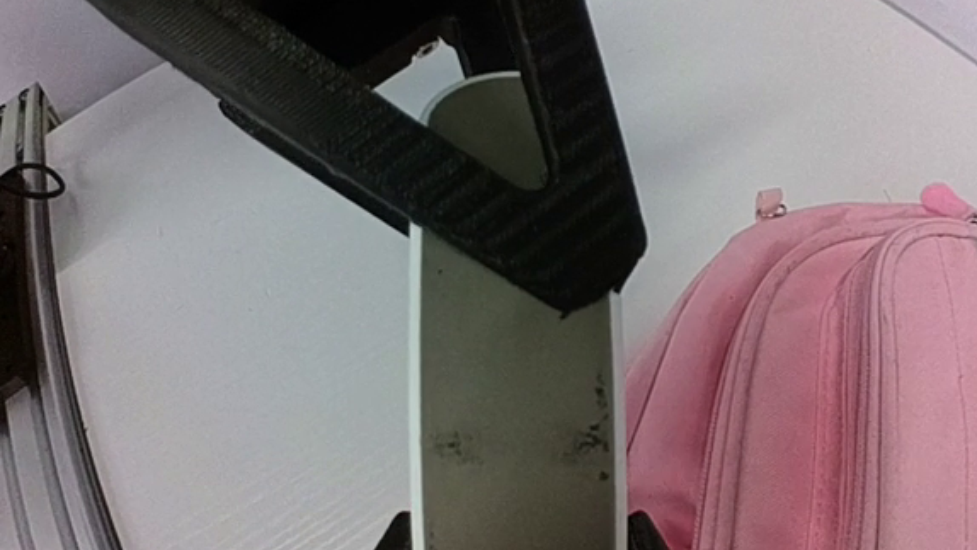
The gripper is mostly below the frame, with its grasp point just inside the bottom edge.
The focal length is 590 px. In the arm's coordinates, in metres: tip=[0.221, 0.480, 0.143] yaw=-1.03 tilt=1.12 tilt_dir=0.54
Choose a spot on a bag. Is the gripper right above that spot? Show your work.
Bag: pixel (860, 397)
Where the gripper would land: (545, 534)
Gap right in the image ~ 0.091 m
Gap up in the image ~ 0.036 m
Image right, in the arm's axes = (cos(yaw), sin(yaw)) = (cos(-1.03), sin(-1.03)) = (0.515, -0.857)
Image up, in the arm's axes = (-sin(yaw), cos(yaw)) = (0.857, 0.515)
Move = gap right * image right + gap up * image up = 0.091 * (0.515, -0.857) + 0.036 * (0.857, 0.515) = (0.078, -0.059) m
New position = tip + move = (0.221, 0.480) + (0.078, -0.059) = (0.299, 0.421) m
Distance to move = sqrt(0.078**2 + (-0.059)**2) = 0.098 m
Lined up (within 0.02 m)? 0.098 >= 0.02, so no
